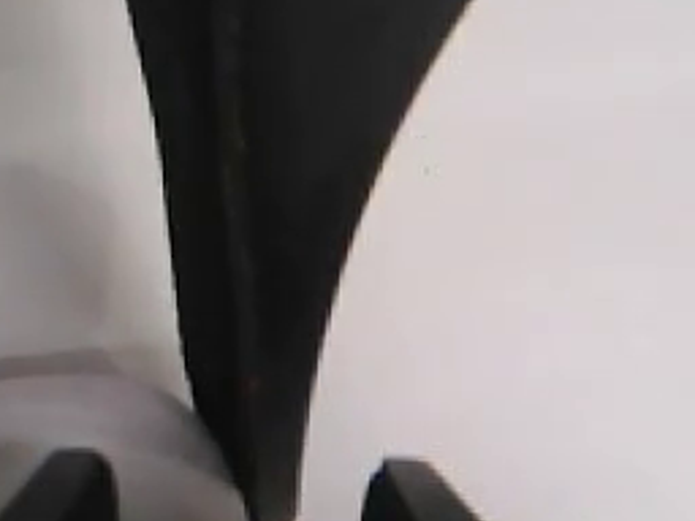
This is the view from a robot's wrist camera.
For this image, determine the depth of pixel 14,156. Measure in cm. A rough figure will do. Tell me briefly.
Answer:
The distance from the camera to pixel 14,156 is 16 centimeters.
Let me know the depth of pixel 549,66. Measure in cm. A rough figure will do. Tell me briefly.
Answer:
Pixel 549,66 lies at roughly 18 centimeters from the camera.
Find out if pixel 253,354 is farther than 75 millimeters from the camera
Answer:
yes
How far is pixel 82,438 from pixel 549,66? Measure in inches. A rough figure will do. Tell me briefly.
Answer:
The distance of pixel 82,438 from pixel 549,66 is about 3 inches.
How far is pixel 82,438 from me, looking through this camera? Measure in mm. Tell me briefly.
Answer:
The range from the camera to pixel 82,438 is 120 millimeters.
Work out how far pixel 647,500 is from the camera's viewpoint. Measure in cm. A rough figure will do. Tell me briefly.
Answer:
Looking through the camera, pixel 647,500 is about 16 centimeters away.
